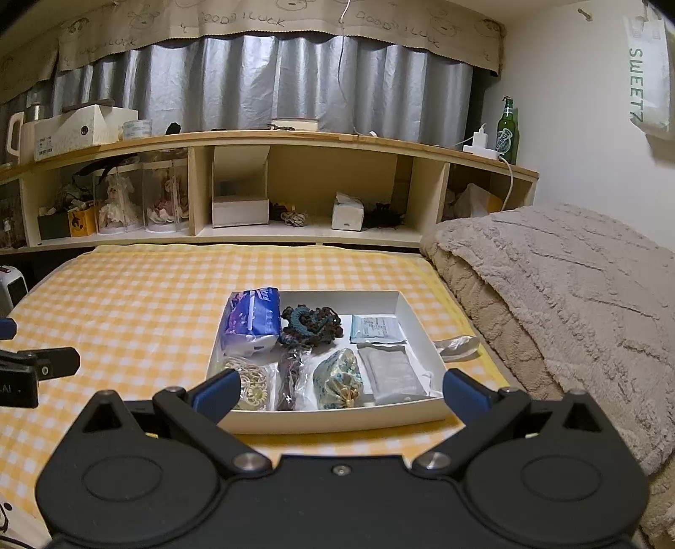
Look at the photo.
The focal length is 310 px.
Relative to the camera, the fluffy beige blanket at pixel [561, 295] sits at a depth of 17.1 inches.
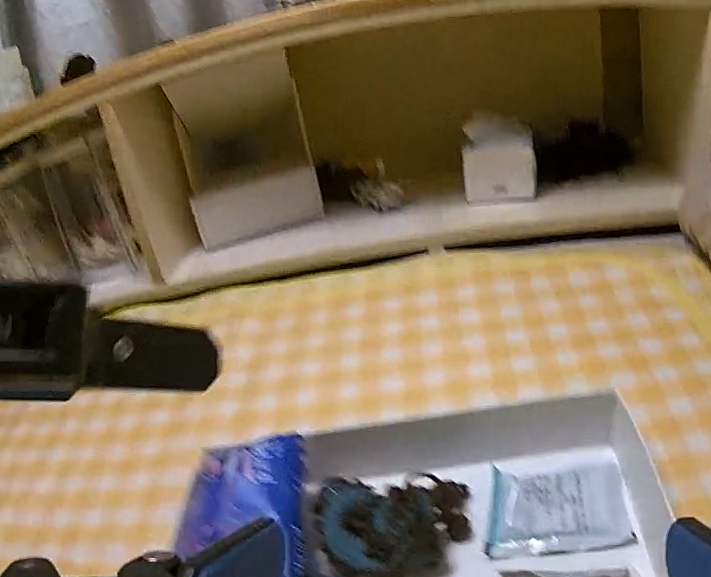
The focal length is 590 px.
Relative to the camera, the wooden shelf at pixel [415, 109] sits at a depth of 33.9 inches.
